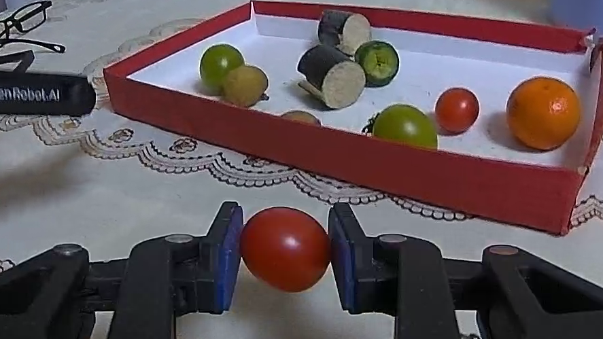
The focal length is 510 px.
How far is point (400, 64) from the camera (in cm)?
38.8
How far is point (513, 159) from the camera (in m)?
0.259
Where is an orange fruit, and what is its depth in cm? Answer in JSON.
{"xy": [545, 108], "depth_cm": 25.0}
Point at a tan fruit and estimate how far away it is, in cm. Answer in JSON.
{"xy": [247, 83], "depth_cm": 34.2}
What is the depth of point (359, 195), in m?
0.251
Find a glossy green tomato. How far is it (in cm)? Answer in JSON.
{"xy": [220, 59], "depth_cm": 36.4}
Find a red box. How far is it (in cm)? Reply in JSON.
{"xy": [477, 172], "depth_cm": 21.1}
